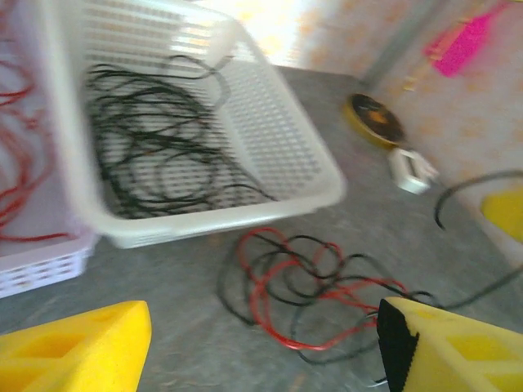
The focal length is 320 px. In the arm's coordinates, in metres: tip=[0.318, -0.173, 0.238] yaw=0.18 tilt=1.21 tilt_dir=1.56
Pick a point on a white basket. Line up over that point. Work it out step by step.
White basket: pixel (274, 142)
Going straight down, the gripper lands: below the picture
Offset right in the picture ≈ 0.094 m
Offset up in the picture ≈ 0.293 m
Picture right, in the arm's axes = (cos(yaw), sin(yaw)) = (cos(0.18), sin(0.18)) = (0.984, 0.179)
Picture up, in the arm's axes = (-sin(yaw), cos(yaw)) = (-0.179, 0.984)
Move = offset right * picture right + offset up * picture up = 0.094 * (0.984, 0.179) + 0.293 * (-0.179, 0.984) = (0.040, 0.305) m
Goal = tip + move = (0.318, -0.173) + (0.040, 0.305) = (0.358, 0.132) m
Length of the move = sqrt(0.040^2 + 0.305^2) = 0.308 m
Lined up to begin with (within 0.02 m)? 0.308 >= 0.02, so no
